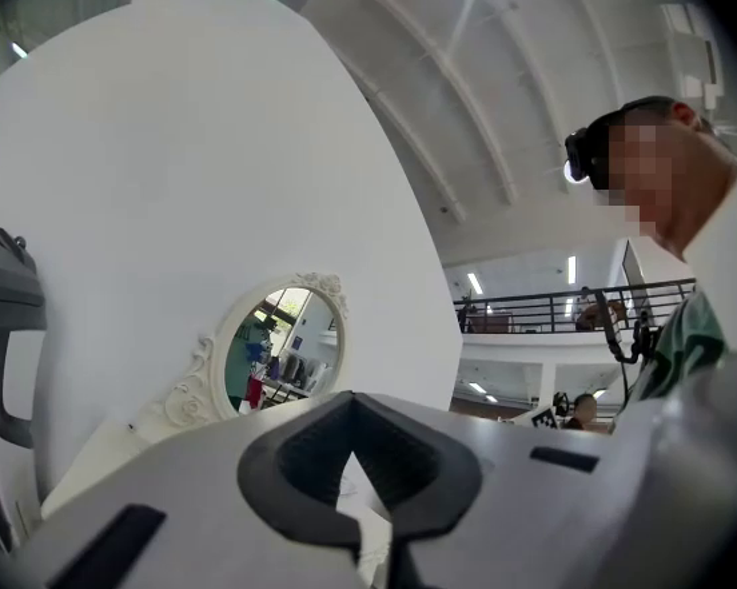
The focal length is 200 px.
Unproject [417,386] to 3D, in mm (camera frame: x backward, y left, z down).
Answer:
(-1321, -344, 638)

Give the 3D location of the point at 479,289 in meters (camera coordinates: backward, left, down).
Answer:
(-5.652, -3.312, -0.156)

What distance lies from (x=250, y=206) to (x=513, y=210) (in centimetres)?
588.6

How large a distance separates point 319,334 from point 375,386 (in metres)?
0.45

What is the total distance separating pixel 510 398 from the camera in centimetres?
531.8

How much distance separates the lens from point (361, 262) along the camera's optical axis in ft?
3.40

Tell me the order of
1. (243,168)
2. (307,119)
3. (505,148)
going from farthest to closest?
1. (505,148)
2. (307,119)
3. (243,168)

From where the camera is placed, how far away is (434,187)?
184.49 inches

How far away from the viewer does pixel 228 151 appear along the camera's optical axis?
0.59 meters

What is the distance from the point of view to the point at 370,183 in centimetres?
117.4

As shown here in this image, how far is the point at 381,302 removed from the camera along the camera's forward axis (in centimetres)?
111.9

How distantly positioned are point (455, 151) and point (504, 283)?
12.122ft

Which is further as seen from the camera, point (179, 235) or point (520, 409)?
point (520, 409)

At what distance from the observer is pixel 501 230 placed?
4655 millimetres

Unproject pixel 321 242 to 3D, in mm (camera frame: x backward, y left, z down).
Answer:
(-873, 211, -235)

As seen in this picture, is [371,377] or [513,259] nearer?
[371,377]

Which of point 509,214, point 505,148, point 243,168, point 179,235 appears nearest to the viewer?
point 179,235

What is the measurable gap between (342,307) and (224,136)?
89.0 centimetres

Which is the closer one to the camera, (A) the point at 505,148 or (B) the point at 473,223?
(A) the point at 505,148

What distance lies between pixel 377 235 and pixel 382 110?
4.54 m

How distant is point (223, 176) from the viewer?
22.89 inches

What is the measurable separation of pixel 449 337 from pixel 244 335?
5.405 ft

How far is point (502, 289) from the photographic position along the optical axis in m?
5.31
